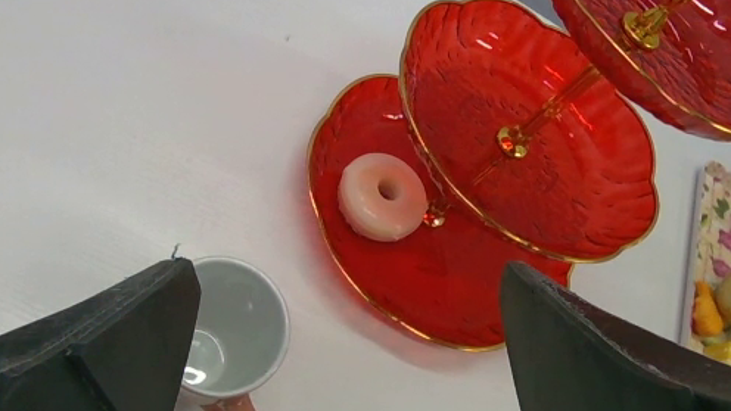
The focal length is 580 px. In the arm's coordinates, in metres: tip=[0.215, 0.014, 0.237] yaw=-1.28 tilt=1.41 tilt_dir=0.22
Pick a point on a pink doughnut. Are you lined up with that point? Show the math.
Pink doughnut: at (383, 202)
Spot straight below the gripper: (219, 387)
Offset right in the picture ≈ 0.107 m
Offset up in the picture ≈ 0.149 m
Picture right, in the arm's axes = (cos(yaw), sin(yaw)) = (cos(-1.28), sin(-1.28)) = (0.287, -0.958)
Picture up, in the arm's axes = (-sin(yaw), cos(yaw)) = (0.958, 0.287)
Move = offset right × picture right + offset up × picture up = 0.107 × (0.287, -0.958) + 0.149 × (0.958, 0.287) = (0.173, -0.060) m
Target = tip + move = (0.215, 0.014) + (0.173, -0.060) = (0.388, -0.046) m
Length of the move = √(0.173² + (-0.060)²) = 0.183 m
Lined up (within 0.02 m)? 0.183 ≥ 0.02, so no
